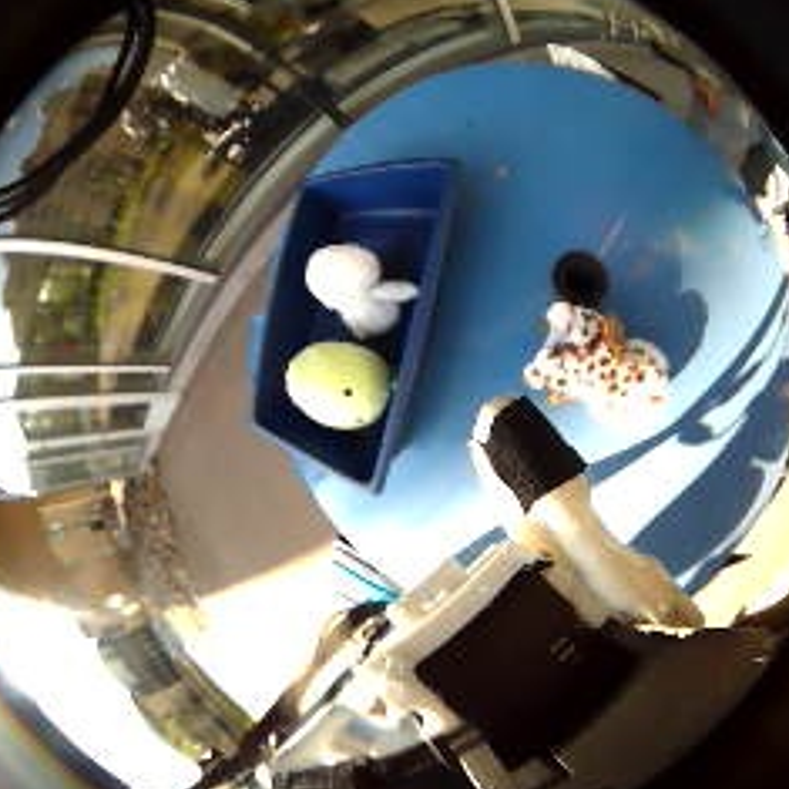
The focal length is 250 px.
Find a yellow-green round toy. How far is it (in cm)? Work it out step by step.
Location: (337, 384)
Endpoints: (339, 344), (339, 428)
Size in pixels = 428 - 344 = 84 px
Real size: about 10.0 cm
Depth = focal length * real size / size in pixels = 250 * 10.0 / 84 = 29.8 cm
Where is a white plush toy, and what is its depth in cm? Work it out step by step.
Location: (357, 287)
Endpoints: (333, 311), (378, 261)
Size in pixels = sqrt((378 - 333)^2 + (311 - 261)^2) = 67 px
Real size: about 7.8 cm
Depth = focal length * real size / size in pixels = 250 * 7.8 / 67 = 29.1 cm
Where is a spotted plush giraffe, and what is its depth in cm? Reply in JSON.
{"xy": [599, 364], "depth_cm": 18.2}
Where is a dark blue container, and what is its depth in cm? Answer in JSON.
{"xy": [421, 246], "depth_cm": 32.4}
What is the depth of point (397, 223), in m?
0.338
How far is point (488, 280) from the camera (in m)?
0.294
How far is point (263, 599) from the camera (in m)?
1.835
